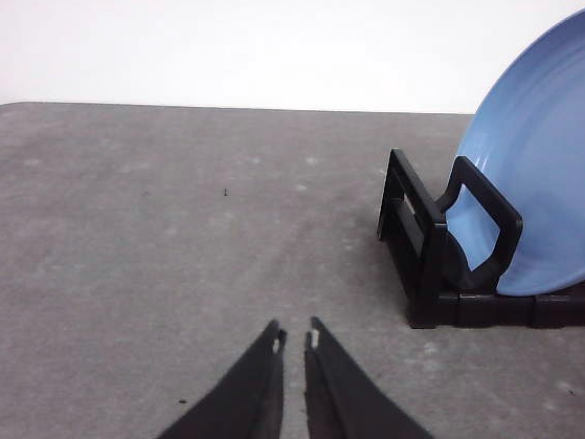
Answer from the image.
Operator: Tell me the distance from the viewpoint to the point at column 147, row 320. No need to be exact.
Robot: 31 cm
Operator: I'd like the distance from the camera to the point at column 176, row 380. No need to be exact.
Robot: 27 cm
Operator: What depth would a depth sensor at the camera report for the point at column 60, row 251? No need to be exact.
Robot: 37 cm
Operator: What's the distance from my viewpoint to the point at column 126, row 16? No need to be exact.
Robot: 66 cm
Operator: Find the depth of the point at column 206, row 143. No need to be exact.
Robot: 59 cm
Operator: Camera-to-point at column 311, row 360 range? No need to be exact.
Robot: 10 cm
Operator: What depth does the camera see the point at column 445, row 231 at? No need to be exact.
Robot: 28 cm
